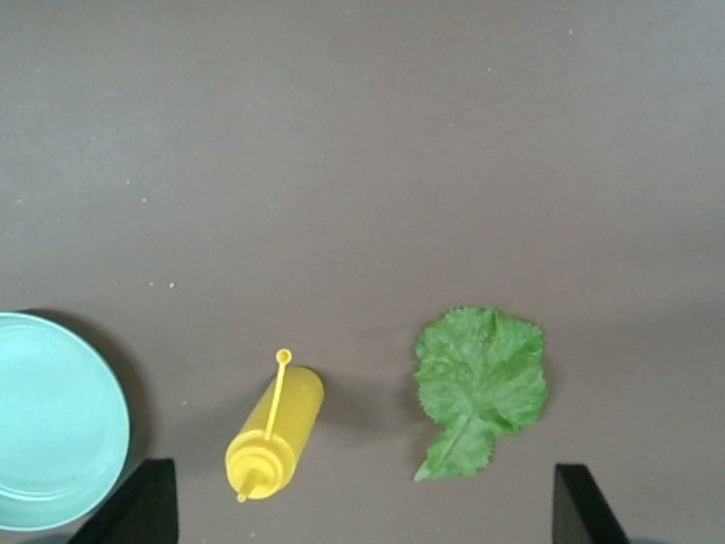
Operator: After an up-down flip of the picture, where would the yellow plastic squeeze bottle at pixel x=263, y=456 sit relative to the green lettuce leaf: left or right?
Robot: left
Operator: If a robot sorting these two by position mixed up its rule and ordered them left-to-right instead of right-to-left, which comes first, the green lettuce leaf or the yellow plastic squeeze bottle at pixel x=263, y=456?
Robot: the yellow plastic squeeze bottle
